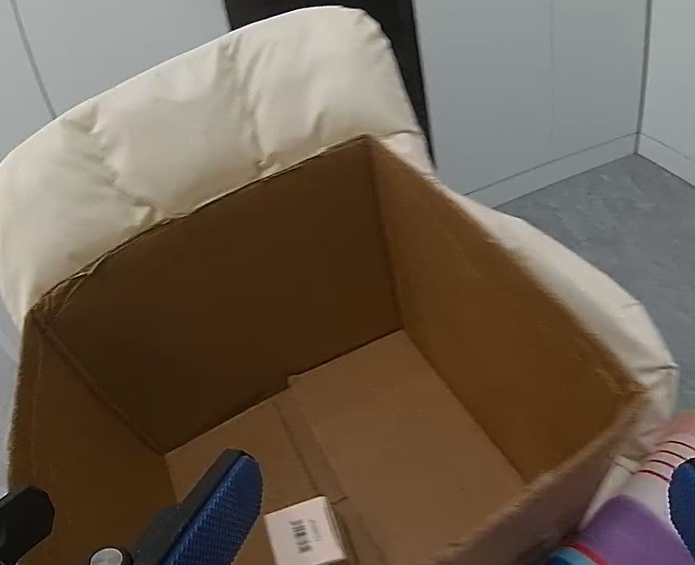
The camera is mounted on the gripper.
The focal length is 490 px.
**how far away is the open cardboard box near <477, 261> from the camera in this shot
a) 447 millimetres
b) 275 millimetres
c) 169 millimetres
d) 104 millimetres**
b)

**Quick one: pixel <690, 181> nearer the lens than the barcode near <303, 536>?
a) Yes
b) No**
b)

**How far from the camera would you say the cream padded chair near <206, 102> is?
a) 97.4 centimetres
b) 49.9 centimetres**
b)

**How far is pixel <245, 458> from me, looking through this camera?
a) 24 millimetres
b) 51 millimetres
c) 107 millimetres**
c)

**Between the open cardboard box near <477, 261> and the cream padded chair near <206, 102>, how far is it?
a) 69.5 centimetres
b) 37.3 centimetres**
b)

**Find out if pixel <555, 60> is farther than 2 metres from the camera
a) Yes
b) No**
b)

